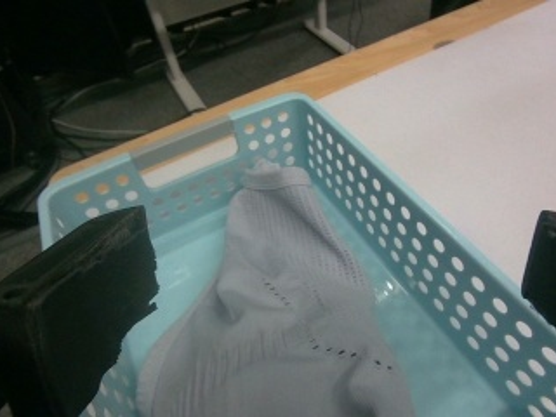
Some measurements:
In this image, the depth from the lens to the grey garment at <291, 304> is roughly 21.3 centimeters.
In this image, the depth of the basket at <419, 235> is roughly 22.8 centimeters.
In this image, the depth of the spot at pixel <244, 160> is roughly 32.3 centimeters.
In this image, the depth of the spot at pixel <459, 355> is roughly 23.4 centimeters.
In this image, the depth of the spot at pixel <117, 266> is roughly 7.6 centimeters.
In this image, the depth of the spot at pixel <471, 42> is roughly 48.7 centimeters.
